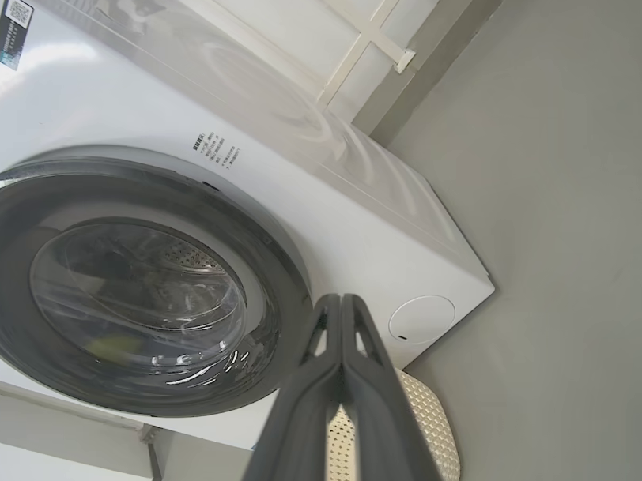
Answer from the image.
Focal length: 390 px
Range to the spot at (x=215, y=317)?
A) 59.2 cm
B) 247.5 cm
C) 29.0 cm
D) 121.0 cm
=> A
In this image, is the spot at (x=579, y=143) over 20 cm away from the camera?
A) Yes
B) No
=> A
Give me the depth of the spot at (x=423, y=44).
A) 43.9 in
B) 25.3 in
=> A
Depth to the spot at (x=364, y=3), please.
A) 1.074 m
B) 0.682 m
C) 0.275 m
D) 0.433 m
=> A
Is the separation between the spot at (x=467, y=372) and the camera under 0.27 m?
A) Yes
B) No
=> B
